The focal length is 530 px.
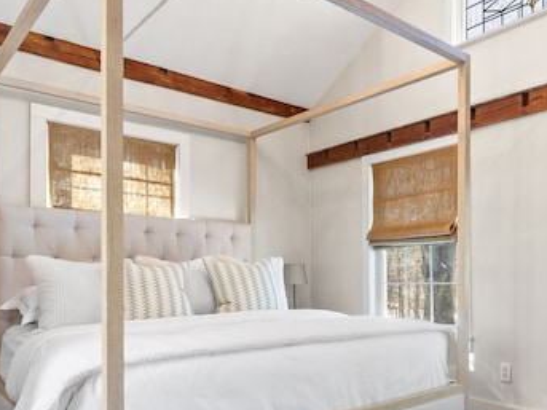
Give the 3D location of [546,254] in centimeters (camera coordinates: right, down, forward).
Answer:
(165, 29, 303)

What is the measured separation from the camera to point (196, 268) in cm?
365

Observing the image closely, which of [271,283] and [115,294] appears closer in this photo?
[115,294]

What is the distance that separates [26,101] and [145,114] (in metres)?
0.71

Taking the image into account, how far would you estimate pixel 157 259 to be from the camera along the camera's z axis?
377 cm

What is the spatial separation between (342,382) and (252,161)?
8.56ft

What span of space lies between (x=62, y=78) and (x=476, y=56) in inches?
108

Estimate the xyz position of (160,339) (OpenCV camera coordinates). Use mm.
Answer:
(-425, 516, 2080)

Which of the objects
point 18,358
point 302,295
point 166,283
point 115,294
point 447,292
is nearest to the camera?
point 115,294

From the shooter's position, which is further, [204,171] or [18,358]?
[204,171]

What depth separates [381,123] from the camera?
4.30 m

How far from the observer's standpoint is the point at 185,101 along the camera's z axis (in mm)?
4366

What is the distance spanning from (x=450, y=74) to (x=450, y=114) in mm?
279

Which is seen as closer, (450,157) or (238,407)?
(238,407)

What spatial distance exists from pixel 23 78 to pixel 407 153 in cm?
264

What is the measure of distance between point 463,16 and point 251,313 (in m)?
2.55

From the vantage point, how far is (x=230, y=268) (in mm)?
3555

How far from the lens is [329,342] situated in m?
2.26

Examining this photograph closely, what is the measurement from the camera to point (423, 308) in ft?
12.9

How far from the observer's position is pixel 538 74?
3176 millimetres

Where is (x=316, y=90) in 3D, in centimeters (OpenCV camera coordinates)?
(40, -101, 487)

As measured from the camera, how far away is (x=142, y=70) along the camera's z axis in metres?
4.17

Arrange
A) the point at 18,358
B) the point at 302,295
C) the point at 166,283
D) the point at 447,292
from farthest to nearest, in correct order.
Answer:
the point at 302,295 → the point at 447,292 → the point at 166,283 → the point at 18,358
